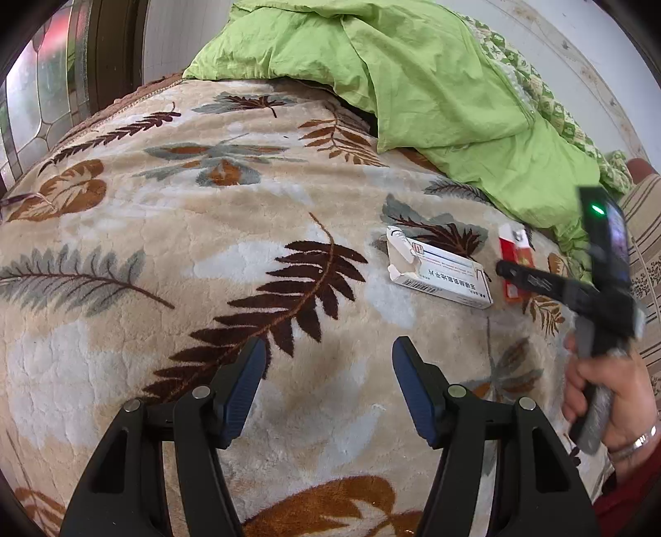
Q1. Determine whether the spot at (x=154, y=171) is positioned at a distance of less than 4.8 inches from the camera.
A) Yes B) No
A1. B

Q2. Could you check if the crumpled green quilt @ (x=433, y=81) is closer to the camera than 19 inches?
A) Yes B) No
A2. A

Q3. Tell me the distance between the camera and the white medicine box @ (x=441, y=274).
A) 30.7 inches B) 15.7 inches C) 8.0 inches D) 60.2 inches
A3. C

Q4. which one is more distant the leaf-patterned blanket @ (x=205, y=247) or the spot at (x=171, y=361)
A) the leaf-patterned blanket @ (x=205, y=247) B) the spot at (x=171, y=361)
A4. A

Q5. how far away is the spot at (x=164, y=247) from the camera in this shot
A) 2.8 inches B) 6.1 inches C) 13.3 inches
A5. B

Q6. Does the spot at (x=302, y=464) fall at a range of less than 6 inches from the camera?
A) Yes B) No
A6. A

